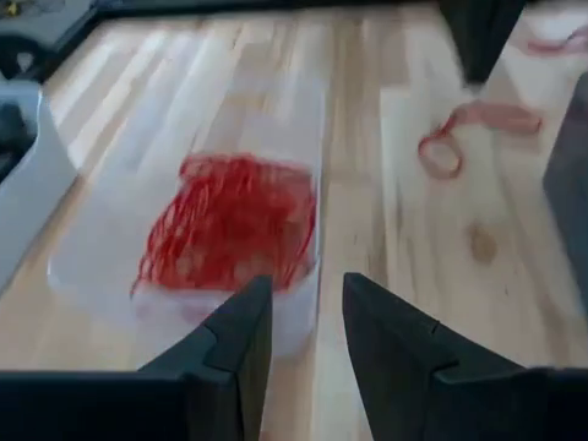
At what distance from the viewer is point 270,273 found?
0.875 feet

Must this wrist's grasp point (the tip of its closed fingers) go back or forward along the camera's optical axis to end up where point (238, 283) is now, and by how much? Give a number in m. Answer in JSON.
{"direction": "forward", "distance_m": 0.146}

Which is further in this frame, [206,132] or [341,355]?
[206,132]

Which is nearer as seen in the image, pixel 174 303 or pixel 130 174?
pixel 174 303

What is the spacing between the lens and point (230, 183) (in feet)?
0.965

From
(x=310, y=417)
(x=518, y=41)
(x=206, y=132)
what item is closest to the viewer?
(x=310, y=417)

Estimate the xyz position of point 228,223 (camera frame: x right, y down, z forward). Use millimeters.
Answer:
(-46, 2, 277)

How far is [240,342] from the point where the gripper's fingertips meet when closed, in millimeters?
46

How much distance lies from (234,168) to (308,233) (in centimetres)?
8.0

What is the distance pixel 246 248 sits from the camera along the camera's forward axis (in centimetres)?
27.2

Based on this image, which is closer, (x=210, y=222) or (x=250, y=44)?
(x=210, y=222)

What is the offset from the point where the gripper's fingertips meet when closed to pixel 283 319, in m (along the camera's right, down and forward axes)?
(-0.012, 0.042, 0.141)

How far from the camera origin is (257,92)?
432mm

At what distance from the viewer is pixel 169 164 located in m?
0.363

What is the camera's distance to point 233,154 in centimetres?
36.6

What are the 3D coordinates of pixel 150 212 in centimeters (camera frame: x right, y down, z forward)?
(-12.0, -0.7, 32.5)

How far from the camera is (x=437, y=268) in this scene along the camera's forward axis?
0.271m

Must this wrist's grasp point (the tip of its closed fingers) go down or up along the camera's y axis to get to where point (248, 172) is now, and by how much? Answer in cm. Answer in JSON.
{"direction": "up", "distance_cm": 5.8}

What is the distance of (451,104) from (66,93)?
43.5 cm

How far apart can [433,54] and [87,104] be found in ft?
1.301

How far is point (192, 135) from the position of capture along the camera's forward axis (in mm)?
390

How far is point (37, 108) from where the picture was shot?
1.065ft

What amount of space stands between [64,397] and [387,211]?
289 millimetres

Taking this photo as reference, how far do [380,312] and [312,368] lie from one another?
16.7 cm

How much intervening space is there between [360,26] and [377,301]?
0.506m

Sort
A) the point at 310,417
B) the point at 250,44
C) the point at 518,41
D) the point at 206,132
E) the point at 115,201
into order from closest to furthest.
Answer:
1. the point at 310,417
2. the point at 115,201
3. the point at 206,132
4. the point at 518,41
5. the point at 250,44

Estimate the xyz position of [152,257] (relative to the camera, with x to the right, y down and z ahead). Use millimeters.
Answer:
(-99, 26, 273)
